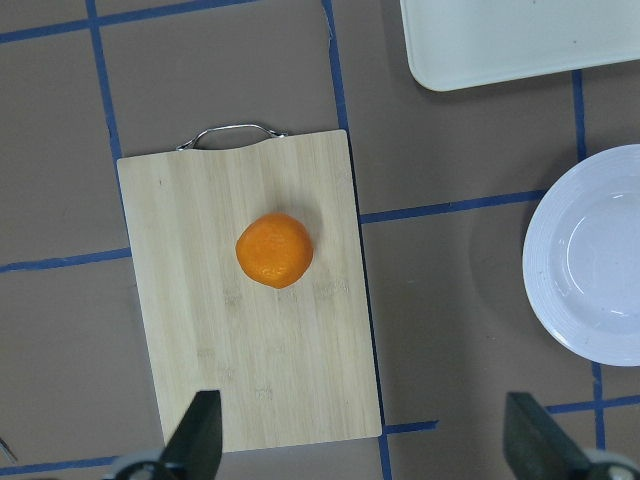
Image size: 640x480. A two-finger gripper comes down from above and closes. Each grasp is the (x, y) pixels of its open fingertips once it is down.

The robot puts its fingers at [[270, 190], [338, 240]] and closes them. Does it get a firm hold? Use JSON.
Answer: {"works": false, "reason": "slips"}

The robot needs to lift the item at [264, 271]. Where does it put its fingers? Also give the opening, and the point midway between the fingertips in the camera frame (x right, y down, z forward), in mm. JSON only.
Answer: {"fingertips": [[242, 219], [311, 278]], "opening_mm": 90, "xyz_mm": [-46, 10, 458]}

